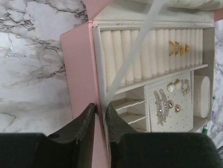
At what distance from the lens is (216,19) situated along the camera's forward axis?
0.804 feet

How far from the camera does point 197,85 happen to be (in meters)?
0.253

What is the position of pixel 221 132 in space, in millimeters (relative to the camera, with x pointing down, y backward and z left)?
(180, -573, -408)

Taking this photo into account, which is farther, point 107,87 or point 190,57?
point 190,57

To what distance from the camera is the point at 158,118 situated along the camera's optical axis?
201 millimetres

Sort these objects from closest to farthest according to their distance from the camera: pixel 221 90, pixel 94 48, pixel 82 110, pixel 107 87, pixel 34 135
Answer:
pixel 34 135, pixel 94 48, pixel 107 87, pixel 82 110, pixel 221 90

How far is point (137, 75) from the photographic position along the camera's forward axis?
182mm

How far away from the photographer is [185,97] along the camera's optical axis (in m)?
0.238

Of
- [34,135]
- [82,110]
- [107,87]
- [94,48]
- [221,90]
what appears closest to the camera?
[34,135]

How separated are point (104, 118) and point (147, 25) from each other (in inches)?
4.28

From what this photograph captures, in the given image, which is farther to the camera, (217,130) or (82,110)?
(217,130)

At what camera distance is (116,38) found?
0.158 meters

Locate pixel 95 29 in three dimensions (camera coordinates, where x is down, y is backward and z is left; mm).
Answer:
(-44, -127, 13)

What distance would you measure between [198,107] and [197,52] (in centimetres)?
9.0

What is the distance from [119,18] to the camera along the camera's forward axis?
0.470 ft

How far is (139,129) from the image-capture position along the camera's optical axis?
0.195 m

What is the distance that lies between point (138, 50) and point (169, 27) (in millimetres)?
57

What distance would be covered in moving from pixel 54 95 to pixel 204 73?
0.247 metres

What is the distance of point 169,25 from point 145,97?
0.092 metres

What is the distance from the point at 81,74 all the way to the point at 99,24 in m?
0.052

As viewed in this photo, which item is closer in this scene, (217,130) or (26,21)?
(26,21)

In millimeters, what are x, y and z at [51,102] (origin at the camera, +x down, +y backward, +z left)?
(23, -196, 76)

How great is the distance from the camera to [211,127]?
51.1 centimetres
